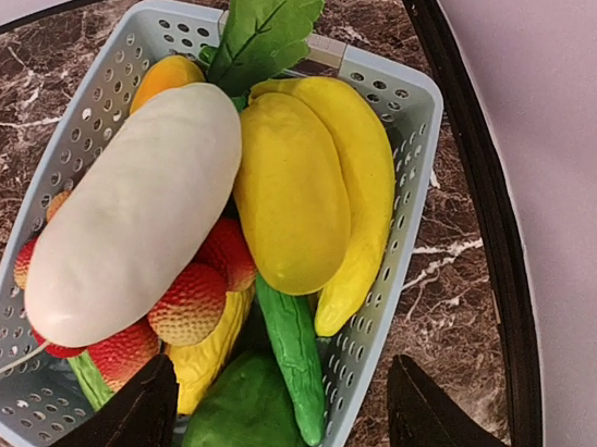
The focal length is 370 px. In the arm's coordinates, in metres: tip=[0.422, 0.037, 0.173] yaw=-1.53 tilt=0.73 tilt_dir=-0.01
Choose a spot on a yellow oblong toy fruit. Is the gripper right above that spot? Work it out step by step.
Yellow oblong toy fruit: at (289, 191)
Going straight down, the gripper lands at: (275, 336)
Gap right in the image ≈ 0.006 m
Gap up in the image ≈ 0.067 m
Image right, in the arm's axes = (cos(yaw), sin(yaw)) = (cos(-1.53), sin(-1.53)) = (0.041, -0.999)
Image up, in the arm's axes = (-sin(yaw), cos(yaw)) = (0.999, 0.041)
Move = gap right × image right + gap up × image up = 0.006 × (0.041, -0.999) + 0.067 × (0.999, 0.041) = (0.067, -0.003) m
New position = tip + move = (0.422, 0.037) + (0.067, -0.003) = (0.489, 0.034) m
Length of the move = √(0.067² + (-0.003)²) = 0.067 m
Lined up (within 0.02 m)? 0.067 ≥ 0.02, so no
